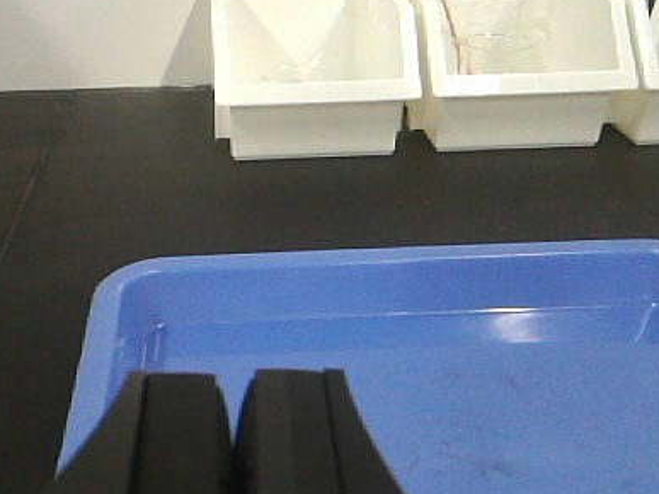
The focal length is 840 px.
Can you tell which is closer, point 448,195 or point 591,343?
point 591,343

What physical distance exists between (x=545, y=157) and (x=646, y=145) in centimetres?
8.1

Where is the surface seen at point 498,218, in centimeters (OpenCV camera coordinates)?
(11.2, -1.9, 57.8)

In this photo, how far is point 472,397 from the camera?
0.416m

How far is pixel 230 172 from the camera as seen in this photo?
64.0cm

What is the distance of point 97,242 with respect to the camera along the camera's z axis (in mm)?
539

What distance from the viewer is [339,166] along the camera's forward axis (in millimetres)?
650

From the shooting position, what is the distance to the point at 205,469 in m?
0.092

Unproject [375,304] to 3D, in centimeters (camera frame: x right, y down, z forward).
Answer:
(2.5, 3.2, 46.8)

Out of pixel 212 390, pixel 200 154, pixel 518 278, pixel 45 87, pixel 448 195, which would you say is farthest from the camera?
pixel 45 87

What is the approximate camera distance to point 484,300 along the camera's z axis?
478 millimetres

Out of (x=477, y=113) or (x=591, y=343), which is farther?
(x=477, y=113)

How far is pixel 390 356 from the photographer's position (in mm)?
440

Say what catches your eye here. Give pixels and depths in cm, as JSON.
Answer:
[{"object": "tray", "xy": [513, 407], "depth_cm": 41.1}]

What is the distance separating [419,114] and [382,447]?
37.2cm

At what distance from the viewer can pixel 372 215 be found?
22.77 inches

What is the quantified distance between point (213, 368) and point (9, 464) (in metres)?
0.109

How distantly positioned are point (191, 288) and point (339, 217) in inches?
6.26
